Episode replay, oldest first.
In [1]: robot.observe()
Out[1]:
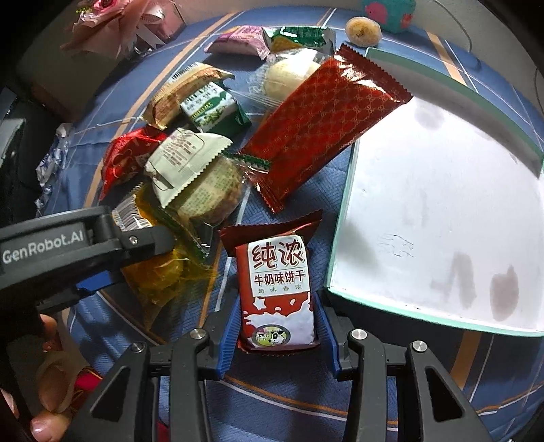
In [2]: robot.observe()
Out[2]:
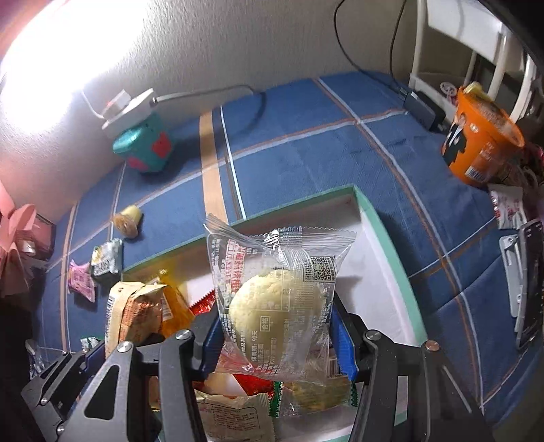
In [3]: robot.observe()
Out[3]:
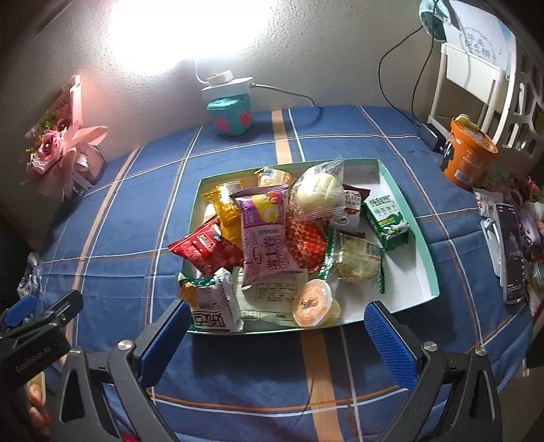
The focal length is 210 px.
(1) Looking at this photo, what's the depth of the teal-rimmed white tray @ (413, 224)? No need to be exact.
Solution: 0.23 meters
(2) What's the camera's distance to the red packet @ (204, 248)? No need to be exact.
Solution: 0.22 meters
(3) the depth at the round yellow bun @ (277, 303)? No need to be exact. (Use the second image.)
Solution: 0.09 meters
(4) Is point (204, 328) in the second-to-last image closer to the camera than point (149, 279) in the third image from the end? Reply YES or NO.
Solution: YES
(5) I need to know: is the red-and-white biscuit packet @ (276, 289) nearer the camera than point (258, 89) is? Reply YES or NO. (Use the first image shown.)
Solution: YES
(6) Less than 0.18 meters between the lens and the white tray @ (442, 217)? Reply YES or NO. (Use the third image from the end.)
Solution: YES
